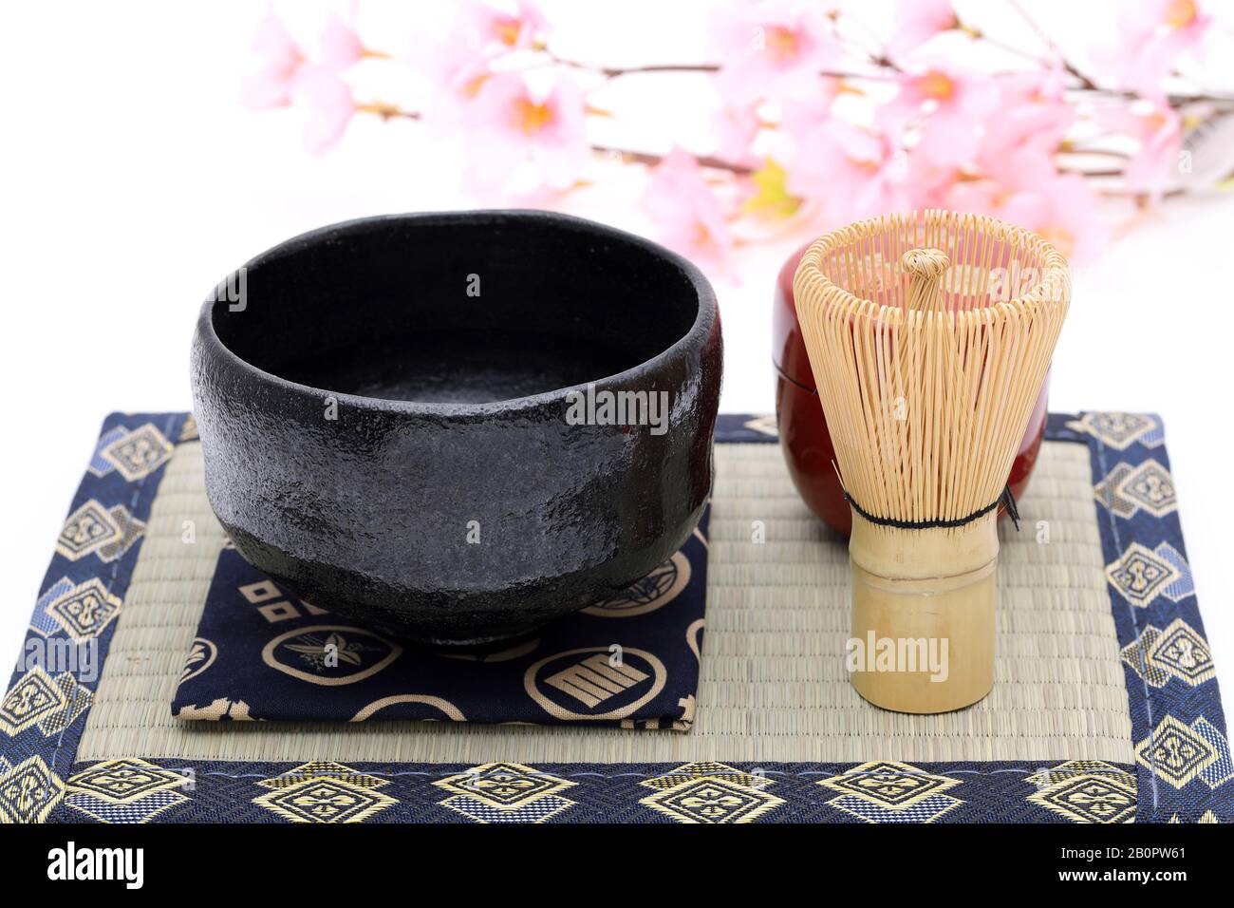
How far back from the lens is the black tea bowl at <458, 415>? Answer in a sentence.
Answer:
It's 60.9 centimetres away.
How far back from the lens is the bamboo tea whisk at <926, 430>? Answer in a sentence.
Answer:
It's 62.7 centimetres away.
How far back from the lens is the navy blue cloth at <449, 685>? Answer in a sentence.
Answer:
It's 66.2 centimetres away.
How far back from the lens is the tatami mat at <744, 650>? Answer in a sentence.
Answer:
It's 68.4 centimetres away.
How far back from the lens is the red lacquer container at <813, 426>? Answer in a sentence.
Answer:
It's 69.8 centimetres away.
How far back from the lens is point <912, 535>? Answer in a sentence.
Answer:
It's 64.5 centimetres away.
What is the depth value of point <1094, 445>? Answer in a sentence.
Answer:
It's 75.9 centimetres away.
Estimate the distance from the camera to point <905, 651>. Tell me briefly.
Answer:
Roughly 65.7 centimetres.
